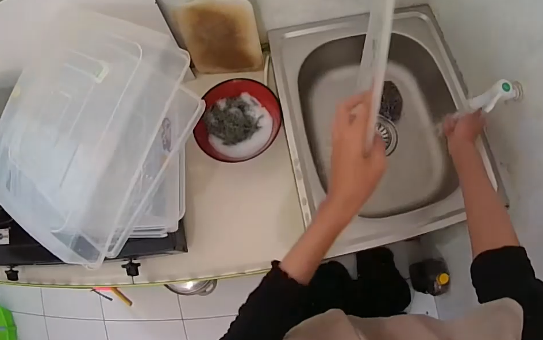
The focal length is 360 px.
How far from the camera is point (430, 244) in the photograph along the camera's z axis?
1164 mm

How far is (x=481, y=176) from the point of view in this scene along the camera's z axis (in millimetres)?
448

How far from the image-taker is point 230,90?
2.398 feet

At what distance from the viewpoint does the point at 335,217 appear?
1.273ft

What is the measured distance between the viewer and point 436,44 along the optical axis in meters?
0.697

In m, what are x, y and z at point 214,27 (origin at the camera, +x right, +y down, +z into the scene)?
(-0.122, -0.283, 0.671)

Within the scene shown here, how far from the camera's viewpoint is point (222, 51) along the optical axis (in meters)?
0.731

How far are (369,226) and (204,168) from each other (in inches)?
14.58

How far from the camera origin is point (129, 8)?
58.2 centimetres

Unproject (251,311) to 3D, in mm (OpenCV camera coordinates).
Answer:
(-28, 172, 405)

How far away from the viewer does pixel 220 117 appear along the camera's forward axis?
0.736 metres

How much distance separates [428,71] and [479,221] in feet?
1.432

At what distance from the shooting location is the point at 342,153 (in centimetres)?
39.7

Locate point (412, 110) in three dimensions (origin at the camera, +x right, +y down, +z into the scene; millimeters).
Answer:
(334, -136, 785)
